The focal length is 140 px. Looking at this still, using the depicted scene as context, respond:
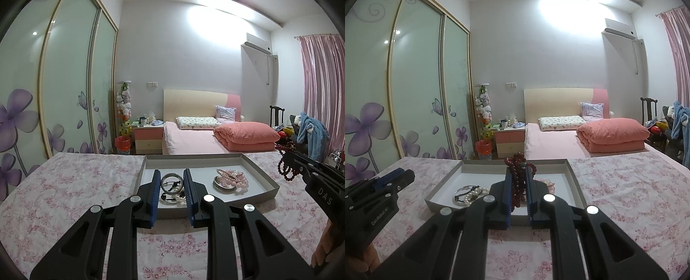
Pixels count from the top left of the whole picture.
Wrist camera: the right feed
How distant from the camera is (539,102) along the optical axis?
2175 mm

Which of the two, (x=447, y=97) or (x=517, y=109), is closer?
(x=447, y=97)

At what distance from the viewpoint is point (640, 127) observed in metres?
0.966

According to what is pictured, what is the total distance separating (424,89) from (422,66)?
25.3 cm

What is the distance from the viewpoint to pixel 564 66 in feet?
6.619

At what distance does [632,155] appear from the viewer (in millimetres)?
407

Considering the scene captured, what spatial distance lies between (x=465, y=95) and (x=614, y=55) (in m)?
2.795

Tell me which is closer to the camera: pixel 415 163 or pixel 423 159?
pixel 415 163

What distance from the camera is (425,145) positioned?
3.840ft

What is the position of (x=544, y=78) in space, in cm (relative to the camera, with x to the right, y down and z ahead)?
(43.0, -99.3, 211.7)

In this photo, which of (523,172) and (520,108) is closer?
(523,172)

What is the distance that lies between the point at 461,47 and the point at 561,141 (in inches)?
79.28

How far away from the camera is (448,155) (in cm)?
157.7

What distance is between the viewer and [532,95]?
2.161 metres

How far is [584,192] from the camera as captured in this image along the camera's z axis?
0.285 meters

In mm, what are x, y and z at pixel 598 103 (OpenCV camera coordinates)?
(1369, -623, 2056)

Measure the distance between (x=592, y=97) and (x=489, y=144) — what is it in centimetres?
185.0
